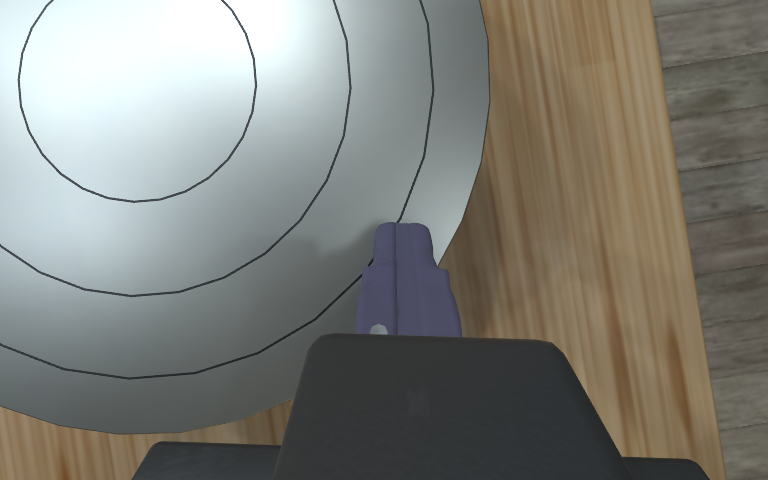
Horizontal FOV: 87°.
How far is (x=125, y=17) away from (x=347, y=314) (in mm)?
157

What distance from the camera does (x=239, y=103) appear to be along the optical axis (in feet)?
0.566

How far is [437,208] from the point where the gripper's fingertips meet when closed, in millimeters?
21

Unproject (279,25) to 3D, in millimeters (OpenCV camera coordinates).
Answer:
(-44, -91, 172)

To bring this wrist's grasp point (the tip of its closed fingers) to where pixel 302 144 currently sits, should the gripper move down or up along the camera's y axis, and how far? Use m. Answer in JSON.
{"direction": "up", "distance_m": 0.041}

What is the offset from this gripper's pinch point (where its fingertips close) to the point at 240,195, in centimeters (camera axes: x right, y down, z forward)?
(-6.8, -1.9, 0.4)

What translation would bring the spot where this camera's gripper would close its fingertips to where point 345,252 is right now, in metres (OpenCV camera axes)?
(-0.024, 0.005, 0.004)

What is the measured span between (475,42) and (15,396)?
24.6 cm

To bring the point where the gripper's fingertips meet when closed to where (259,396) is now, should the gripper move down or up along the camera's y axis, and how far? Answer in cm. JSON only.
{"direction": "down", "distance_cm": 6.6}

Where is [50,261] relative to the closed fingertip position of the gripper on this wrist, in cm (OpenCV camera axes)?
(-14.9, 0.9, 0.5)

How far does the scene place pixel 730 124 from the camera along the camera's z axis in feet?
3.877

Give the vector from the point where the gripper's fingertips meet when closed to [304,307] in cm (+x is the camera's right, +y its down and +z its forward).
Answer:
(-4.1, 2.8, 0.4)

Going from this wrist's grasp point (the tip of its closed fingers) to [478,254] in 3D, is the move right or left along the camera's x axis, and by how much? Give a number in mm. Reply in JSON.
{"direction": "right", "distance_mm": 59}

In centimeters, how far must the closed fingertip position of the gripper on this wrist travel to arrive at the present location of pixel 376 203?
1.9

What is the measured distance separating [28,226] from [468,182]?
7.39 inches

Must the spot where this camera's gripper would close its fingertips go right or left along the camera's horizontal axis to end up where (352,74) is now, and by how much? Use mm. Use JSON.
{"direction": "left", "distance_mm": 21}

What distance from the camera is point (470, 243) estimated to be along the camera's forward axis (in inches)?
11.33

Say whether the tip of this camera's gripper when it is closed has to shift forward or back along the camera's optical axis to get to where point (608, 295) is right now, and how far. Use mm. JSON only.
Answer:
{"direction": "forward", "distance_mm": 119}

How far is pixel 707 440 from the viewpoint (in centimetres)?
28.7

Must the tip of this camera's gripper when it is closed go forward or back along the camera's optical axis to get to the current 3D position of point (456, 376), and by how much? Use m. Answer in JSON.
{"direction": "back", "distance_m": 0.125}
